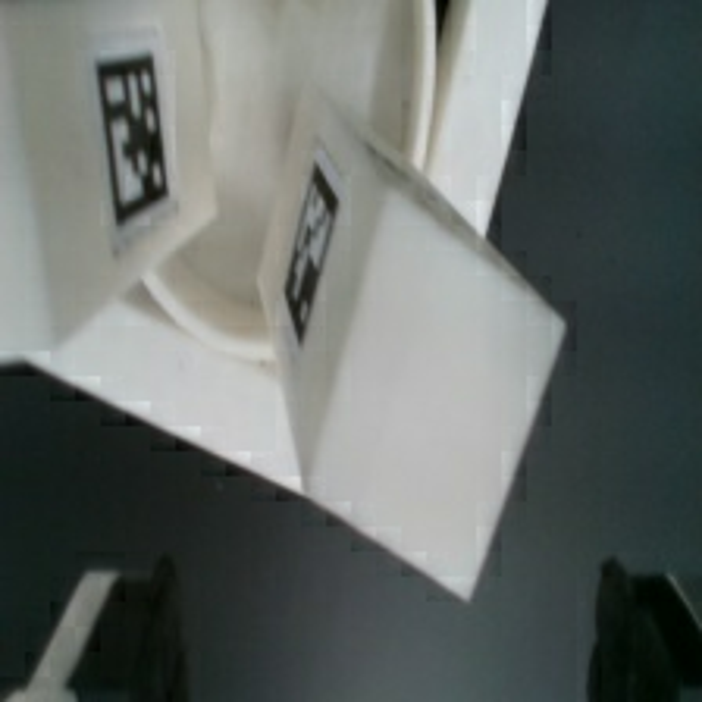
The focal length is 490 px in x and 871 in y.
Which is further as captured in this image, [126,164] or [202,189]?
[202,189]

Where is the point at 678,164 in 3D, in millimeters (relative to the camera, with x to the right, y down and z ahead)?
(119, -37, 183)

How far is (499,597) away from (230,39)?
16.8 centimetres

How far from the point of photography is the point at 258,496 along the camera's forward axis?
0.203 m

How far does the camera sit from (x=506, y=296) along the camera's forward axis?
0.086 m

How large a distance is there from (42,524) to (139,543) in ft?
0.125

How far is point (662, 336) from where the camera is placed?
197 millimetres

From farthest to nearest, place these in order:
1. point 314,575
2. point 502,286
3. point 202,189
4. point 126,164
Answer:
point 314,575 > point 202,189 > point 126,164 > point 502,286

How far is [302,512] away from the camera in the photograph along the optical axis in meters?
0.205

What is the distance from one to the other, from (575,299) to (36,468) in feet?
0.700

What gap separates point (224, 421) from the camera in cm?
16.3

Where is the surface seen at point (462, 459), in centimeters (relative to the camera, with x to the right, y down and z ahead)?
(2.0, 1.2, 9.1)

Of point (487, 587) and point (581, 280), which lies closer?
point (581, 280)

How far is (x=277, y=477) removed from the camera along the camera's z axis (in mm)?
168

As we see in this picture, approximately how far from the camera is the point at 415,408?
0.089 metres

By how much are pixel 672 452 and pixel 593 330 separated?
1.97 inches

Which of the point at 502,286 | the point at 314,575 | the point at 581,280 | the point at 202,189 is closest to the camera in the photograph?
the point at 502,286

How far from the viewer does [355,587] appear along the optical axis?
21.4cm

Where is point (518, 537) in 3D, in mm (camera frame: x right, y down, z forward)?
(70, 46, 213)

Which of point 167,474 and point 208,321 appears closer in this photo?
point 208,321

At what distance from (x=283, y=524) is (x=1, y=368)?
0.111 metres

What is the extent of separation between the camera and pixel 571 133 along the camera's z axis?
178mm

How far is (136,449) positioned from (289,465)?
7.0cm
